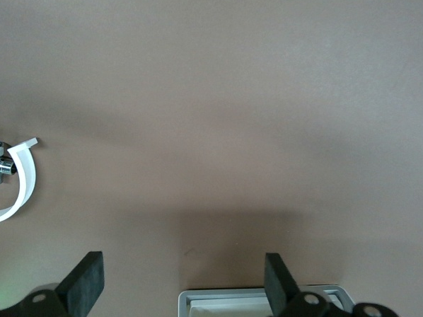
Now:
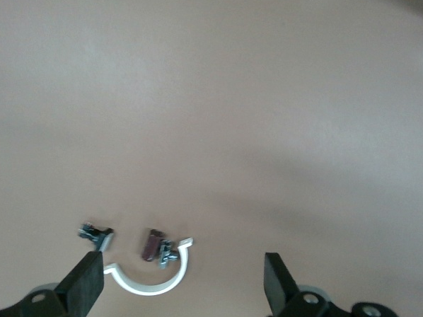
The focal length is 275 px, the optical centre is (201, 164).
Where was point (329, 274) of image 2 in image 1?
[260, 205]
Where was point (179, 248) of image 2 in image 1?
[11, 150]
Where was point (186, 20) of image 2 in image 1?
out of view
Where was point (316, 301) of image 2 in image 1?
on the gripper
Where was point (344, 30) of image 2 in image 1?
out of view
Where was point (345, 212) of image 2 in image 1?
[292, 109]
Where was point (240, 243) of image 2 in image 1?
[120, 152]
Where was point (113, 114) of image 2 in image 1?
out of view
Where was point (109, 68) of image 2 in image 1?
out of view
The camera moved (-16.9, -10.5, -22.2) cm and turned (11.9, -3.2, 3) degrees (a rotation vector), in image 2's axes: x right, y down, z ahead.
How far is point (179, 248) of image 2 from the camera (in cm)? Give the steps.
In image 1: (11, 150)
Lens distortion: small
With the camera's turn undone = (11, 150) rotated by (-11.9, 3.2, -3) degrees = (31, 216)
Parallax in x = 31 - 179 = -148 px
Pixels from centre = 31 - 201 = -170 px
Depth = (focal length * move right - pixels from centre * move ahead) / parallax = (275 * (-16.9) - (-170) * (-22.2)) / (-148) = (-4647.5 - 3774) / (-148) = -8421.5 / (-148) = 56.9 cm
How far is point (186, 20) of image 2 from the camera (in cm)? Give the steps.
In image 1: out of view, so can't triangulate
Depth by eye ~ 50.3 cm
